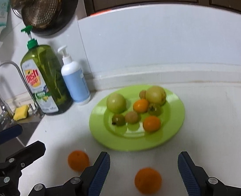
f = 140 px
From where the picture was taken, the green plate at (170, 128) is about 243 millimeters away.
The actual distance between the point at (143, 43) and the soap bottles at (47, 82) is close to 293 millimeters.
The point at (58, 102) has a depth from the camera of 385 millimeters.
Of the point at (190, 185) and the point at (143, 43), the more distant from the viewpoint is the point at (143, 43).
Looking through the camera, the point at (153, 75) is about 407 millimeters away.
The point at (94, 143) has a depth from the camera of 277 millimeters.
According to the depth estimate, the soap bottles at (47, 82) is 343 millimeters from the camera.
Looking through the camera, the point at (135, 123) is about 292 millimeters away.
